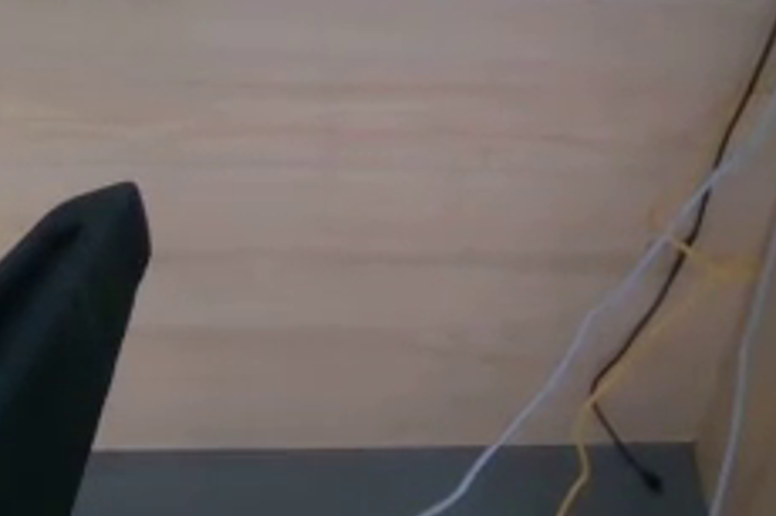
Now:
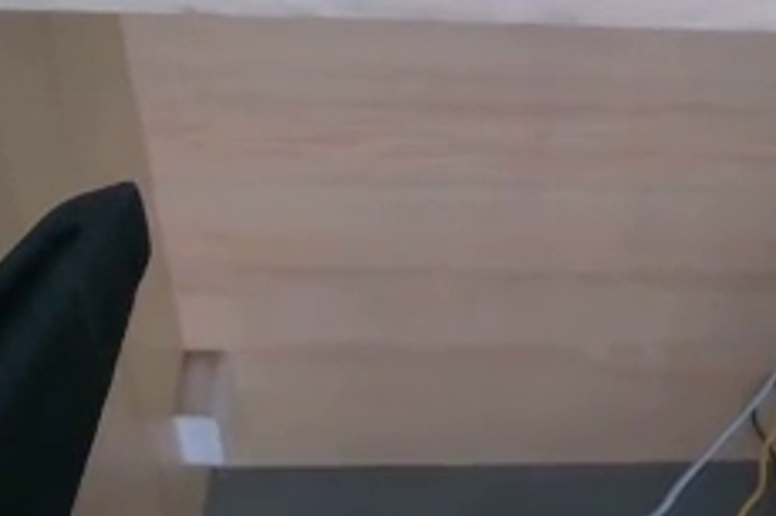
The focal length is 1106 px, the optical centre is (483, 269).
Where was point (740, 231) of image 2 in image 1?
[544, 210]
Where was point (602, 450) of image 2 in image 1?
[445, 433]
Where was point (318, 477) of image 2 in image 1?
[157, 458]
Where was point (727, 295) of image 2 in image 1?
[543, 276]
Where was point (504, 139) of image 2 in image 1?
[287, 119]
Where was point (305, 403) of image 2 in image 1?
[137, 384]
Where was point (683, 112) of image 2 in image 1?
[463, 91]
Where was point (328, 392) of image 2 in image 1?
[159, 374]
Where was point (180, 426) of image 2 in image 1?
out of view
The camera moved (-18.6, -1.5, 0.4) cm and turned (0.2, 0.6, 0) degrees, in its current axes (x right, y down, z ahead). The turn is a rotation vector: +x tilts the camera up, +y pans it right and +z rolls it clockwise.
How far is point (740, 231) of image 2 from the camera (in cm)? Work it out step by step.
In image 1: (544, 210)
Lens distortion: small
With the camera's turn undone = (544, 210) rotated by (-0.2, -0.6, 0) degrees = (532, 214)
Disparity in x = 532 - 740 = -208 px
Pixels from centre = 532 - 483 = 49 px
Depth = (focal length * move right - pixels from centre * move ahead) / disparity = (1106 * (-18.6) - 49 * 0.4) / (-208) = (-20571.6 - 19.6) / (-208) = -20591.2 / (-208) = 99.0 cm
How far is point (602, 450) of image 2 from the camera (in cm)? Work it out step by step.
In image 1: (445, 433)
Lens distortion: small
With the camera's turn undone = (445, 433) rotated by (-0.2, -0.6, 0) degrees = (433, 437)
Disparity in x = 433 - 602 = -169 px
Pixels from centre = 433 - 483 = -50 px
Depth = (focal length * move right - pixels from centre * move ahead) / disparity = (1106 * (-18.6) - (-50) * 0.4) / (-169) = (-20571.6 - (-20)) / (-169) = -20551.6 / (-169) = 121.6 cm
